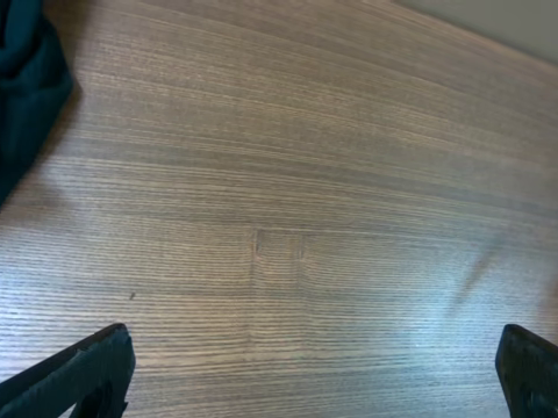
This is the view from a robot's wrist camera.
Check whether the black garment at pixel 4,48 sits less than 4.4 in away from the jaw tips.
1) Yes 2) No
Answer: 2)
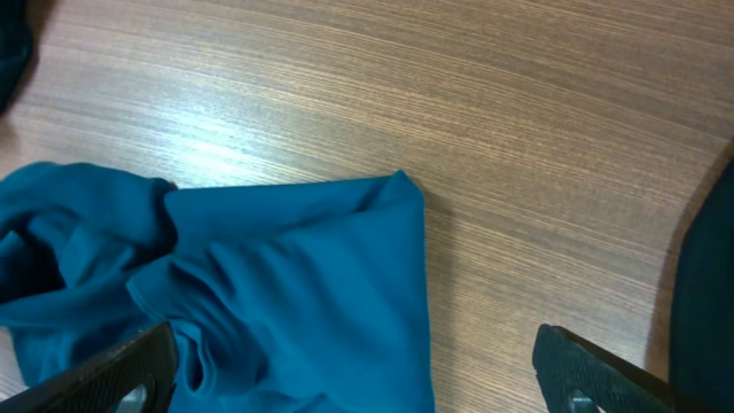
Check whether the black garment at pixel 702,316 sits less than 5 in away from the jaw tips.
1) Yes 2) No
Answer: 2)
